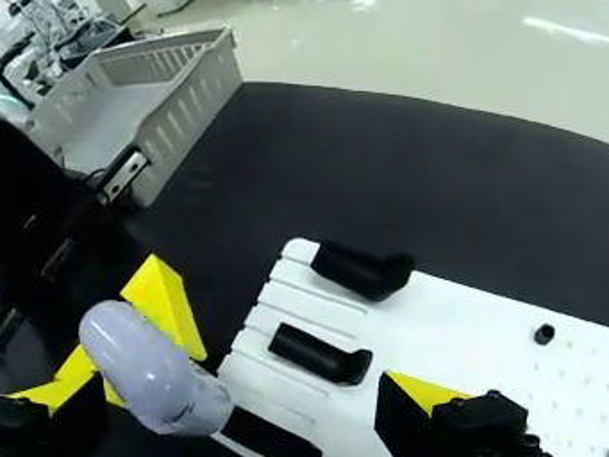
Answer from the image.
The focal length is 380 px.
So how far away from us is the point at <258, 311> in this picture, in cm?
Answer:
I'd say 26.5 centimetres.
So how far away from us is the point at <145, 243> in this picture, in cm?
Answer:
I'd say 34.0 centimetres.
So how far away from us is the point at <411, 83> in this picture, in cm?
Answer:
I'd say 162.7 centimetres.
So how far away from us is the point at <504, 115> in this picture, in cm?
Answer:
I'd say 31.2 centimetres.
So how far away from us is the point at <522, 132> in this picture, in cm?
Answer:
I'd say 29.5 centimetres.
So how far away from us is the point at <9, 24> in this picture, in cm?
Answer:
I'd say 262.8 centimetres.
